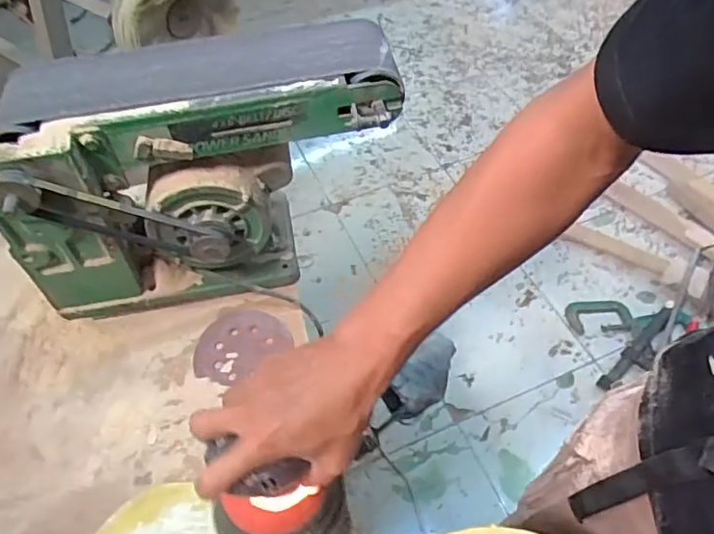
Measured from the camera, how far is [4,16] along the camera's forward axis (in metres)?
1.497

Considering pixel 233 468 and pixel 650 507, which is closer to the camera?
pixel 233 468

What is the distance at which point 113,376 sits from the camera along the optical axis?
0.691m

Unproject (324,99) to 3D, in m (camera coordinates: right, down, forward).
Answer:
(-0.032, -0.169, 0.581)

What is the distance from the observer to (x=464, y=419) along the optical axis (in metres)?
1.372

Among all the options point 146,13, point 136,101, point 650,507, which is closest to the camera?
point 650,507

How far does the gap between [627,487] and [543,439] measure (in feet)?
2.898

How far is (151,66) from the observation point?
1.970 feet

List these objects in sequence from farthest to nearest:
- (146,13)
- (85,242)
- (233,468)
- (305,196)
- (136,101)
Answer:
(305,196), (146,13), (85,242), (136,101), (233,468)

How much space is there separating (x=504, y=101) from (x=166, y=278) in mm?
1772

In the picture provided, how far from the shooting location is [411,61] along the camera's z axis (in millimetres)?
2370

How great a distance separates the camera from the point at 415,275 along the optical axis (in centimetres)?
40.5

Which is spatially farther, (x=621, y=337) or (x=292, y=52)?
(x=621, y=337)

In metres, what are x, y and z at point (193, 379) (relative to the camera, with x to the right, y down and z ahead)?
(-0.192, 0.132, 0.679)

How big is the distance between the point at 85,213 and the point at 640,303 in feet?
4.688

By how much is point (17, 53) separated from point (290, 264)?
0.951 meters

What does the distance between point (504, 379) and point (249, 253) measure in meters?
0.920

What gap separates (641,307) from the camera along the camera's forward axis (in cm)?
153.6

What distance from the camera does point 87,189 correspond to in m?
0.569

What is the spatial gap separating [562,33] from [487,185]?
8.022 feet

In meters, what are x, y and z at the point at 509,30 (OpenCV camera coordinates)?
(0.681, -1.054, 2.556)

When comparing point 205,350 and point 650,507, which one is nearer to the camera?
point 650,507

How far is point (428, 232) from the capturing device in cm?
40.4
